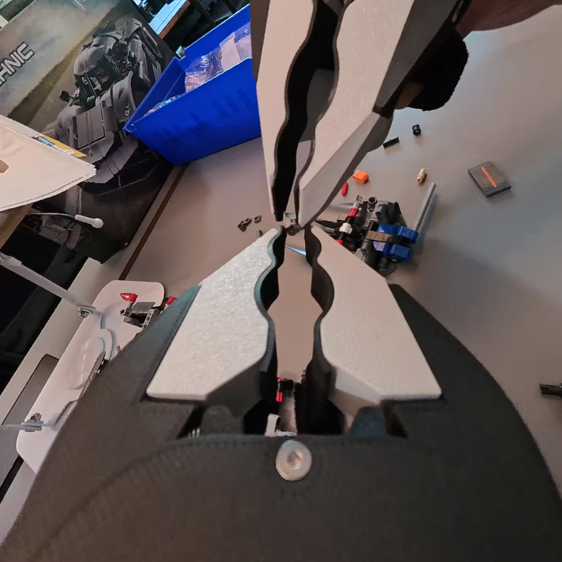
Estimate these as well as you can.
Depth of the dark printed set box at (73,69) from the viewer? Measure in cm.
42.9 cm
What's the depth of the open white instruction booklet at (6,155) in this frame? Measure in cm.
31.9 cm
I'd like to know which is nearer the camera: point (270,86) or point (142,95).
Point (270,86)
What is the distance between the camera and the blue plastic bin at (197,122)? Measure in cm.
42.4 cm
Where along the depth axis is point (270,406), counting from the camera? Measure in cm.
21.8 cm
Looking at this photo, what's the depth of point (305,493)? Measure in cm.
4.8 cm
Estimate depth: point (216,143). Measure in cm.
46.3 cm
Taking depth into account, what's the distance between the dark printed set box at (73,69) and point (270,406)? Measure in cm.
55.0 cm
